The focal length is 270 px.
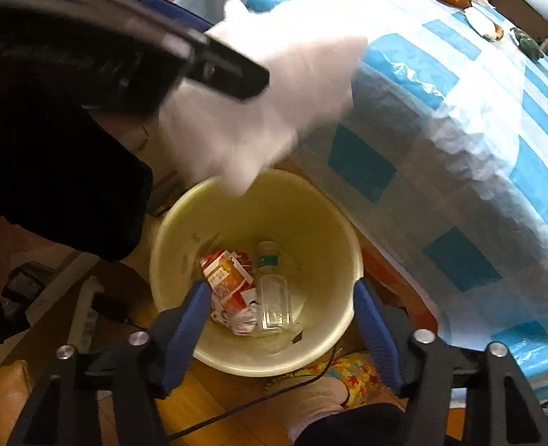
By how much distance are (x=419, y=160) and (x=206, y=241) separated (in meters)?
0.31

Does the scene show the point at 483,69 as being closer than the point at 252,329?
Yes

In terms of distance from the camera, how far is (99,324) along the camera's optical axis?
1.448 feet

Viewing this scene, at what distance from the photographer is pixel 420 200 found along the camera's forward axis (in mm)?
166

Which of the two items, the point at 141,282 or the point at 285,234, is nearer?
the point at 285,234

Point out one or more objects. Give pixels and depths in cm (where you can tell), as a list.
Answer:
- black cable (237, 410)
- clear bottle (275, 296)
- crushed orange carton (228, 287): 40.3 cm
- bin (325, 230): 31.5 cm

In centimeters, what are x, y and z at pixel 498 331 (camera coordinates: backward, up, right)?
(-15.5, -9.4, 18.9)

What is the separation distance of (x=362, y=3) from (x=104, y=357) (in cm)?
27.4

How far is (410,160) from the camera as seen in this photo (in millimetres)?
153

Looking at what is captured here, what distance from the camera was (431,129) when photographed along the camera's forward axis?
12.6cm

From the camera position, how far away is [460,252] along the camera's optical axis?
0.519ft

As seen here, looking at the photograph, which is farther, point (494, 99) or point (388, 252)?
point (388, 252)

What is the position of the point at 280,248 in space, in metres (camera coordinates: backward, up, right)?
(-0.476, -0.044, 0.012)

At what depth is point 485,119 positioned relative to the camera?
4.63 inches

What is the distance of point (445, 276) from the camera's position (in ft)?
0.61

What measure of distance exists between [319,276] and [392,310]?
30.9 cm

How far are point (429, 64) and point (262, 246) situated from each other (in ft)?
1.29

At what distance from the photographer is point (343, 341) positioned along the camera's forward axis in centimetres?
42.8
